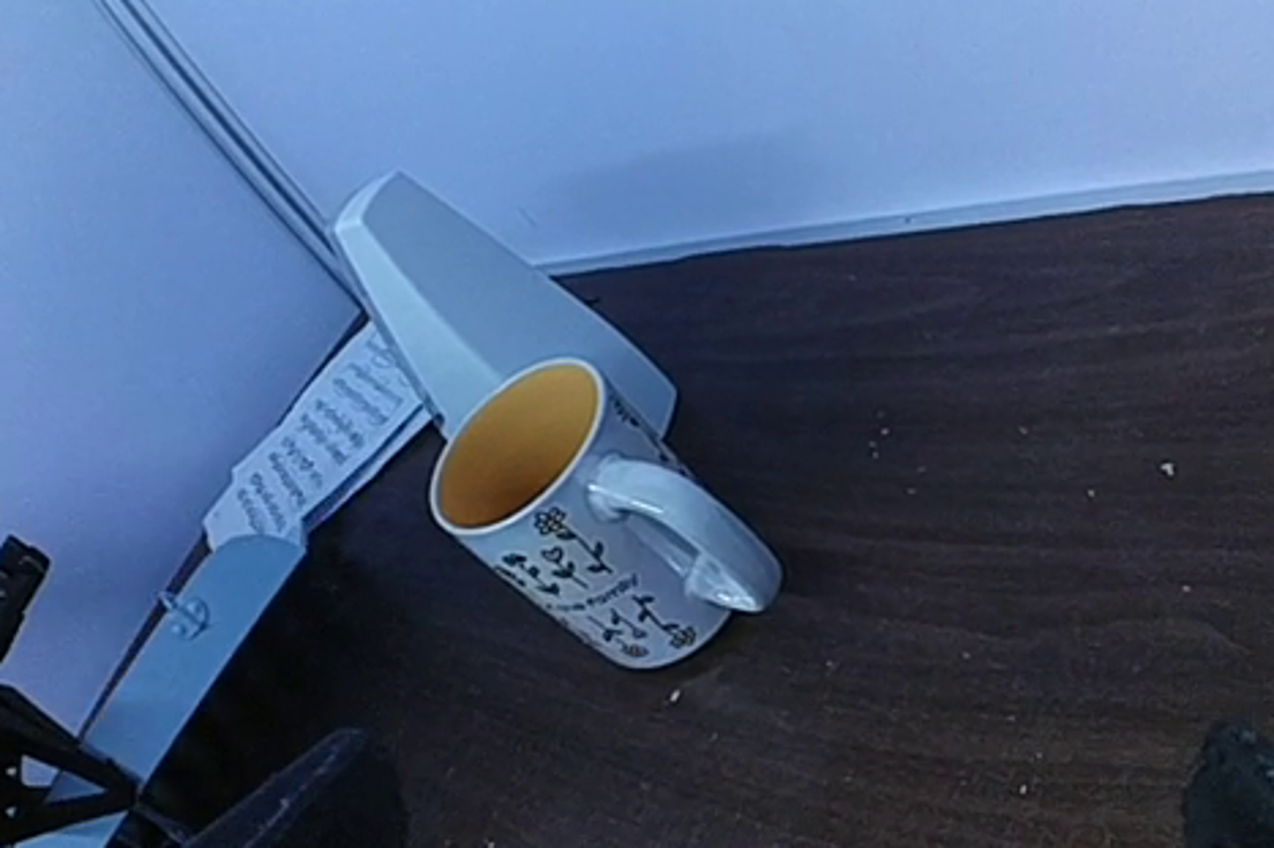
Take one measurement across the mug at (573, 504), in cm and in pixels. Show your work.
Physical size ≈ 13.9 cm
Edges: (479, 406), (705, 643)
Apparent size = √((705 − 479)² + (643 − 406)²) = 327 px
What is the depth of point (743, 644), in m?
0.377
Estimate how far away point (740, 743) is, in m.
0.341
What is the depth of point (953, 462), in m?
0.394
